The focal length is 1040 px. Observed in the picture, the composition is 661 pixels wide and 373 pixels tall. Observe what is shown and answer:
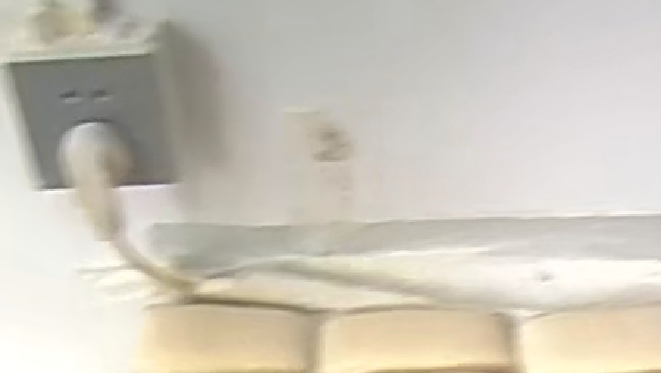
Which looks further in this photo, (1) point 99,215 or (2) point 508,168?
(2) point 508,168

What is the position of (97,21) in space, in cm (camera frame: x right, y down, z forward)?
(-13.0, -9.2, 58.0)

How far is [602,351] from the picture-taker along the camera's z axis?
633 mm

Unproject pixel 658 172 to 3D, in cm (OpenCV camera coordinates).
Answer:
(20.6, -0.9, 65.5)

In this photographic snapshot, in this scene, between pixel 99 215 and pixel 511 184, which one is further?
pixel 511 184

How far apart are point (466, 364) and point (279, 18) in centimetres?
24.0

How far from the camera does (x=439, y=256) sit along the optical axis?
69.7cm

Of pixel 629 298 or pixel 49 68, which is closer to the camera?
pixel 49 68

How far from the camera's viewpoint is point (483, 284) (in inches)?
27.34

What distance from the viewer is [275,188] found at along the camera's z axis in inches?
26.38

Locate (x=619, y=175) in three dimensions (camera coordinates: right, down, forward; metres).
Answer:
(0.183, -0.007, 0.662)

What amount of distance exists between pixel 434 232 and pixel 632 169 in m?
0.13

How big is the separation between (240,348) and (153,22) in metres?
0.21

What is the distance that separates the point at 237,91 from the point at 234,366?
0.557 feet

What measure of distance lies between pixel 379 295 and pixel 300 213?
0.251 ft

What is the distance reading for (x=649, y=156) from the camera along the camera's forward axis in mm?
654

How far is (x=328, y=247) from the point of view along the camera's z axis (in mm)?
686

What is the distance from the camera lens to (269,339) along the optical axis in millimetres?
659

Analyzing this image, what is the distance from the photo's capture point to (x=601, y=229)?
698 mm

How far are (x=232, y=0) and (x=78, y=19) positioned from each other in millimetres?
93

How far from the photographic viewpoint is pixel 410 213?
2.236ft
